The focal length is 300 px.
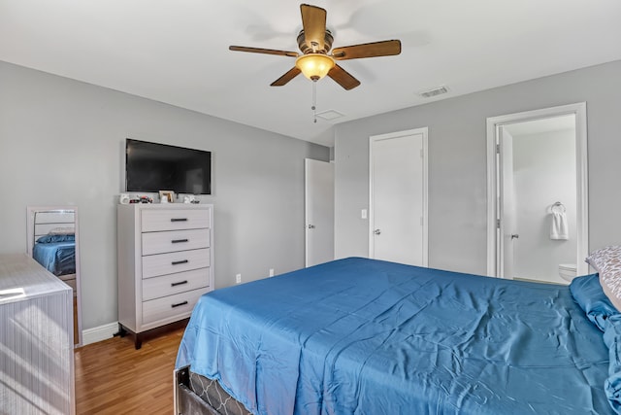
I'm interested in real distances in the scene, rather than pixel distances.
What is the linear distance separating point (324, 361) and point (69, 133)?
9.60ft

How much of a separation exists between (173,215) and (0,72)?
164cm

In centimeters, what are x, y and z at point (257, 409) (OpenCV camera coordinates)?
(-21, 79, 116)

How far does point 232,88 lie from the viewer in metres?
2.84

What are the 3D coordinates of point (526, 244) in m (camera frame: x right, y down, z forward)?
(3.32, 0.57, 4.57)

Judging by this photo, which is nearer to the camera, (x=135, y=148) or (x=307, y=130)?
(x=135, y=148)

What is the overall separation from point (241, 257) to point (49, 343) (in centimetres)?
268

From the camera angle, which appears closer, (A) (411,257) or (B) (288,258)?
(A) (411,257)

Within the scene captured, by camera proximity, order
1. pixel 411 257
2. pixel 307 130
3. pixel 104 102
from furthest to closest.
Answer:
pixel 307 130
pixel 411 257
pixel 104 102

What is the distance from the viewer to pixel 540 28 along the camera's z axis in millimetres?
1896

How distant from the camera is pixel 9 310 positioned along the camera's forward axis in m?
1.24

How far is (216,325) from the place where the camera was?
1389mm

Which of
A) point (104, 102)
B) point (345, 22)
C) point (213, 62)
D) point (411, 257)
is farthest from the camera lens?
point (411, 257)

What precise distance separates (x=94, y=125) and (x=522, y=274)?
5.85m

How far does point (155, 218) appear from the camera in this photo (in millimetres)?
2689

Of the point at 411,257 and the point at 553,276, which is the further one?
the point at 553,276

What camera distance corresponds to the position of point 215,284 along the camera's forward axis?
146 inches

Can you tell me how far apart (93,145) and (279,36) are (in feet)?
6.62

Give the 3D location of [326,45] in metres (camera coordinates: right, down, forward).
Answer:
(0.09, -0.95, 1.75)

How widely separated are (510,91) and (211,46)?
8.66 ft

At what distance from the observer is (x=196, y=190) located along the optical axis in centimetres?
343

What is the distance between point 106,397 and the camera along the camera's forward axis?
1.92 meters

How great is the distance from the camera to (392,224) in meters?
3.49
